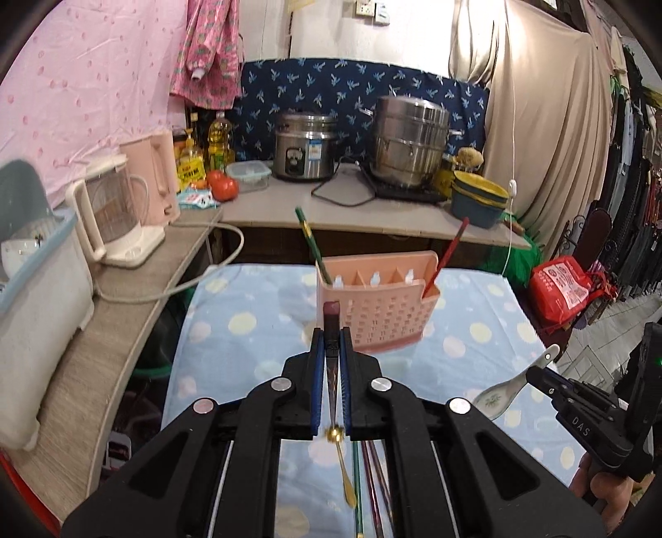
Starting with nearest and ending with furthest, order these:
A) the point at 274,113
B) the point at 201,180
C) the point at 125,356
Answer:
the point at 125,356, the point at 201,180, the point at 274,113

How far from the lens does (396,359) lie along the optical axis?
38.8cm

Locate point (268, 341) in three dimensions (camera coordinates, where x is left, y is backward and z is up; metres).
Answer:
(0.104, -0.402, -0.120)

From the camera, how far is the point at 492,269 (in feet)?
3.034

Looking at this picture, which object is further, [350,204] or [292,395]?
[350,204]

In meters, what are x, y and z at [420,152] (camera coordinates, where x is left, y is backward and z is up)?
(-0.302, -0.758, 0.393)

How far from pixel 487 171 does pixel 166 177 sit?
126.7 cm

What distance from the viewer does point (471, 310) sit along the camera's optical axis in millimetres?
487

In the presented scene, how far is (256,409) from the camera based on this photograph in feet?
0.206

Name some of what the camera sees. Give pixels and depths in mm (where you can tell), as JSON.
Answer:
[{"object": "green chopstick", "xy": [311, 244], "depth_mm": 300}, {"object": "pink slotted utensil holder", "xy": [374, 305], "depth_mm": 331}, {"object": "counter", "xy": [264, 204], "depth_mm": 753}, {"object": "red chopstick", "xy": [448, 256]}, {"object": "white ceramic spoon", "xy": [509, 393], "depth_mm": 194}, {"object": "rice cooker", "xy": [304, 145], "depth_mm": 821}]

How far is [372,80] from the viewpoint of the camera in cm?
89.4

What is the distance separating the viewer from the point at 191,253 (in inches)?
19.02

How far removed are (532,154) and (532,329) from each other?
97.3 cm

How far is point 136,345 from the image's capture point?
285 mm

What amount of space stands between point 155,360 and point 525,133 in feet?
5.424

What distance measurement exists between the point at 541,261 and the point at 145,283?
156.5 centimetres

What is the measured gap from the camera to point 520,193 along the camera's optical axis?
101.9cm

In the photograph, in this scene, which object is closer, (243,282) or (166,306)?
(243,282)
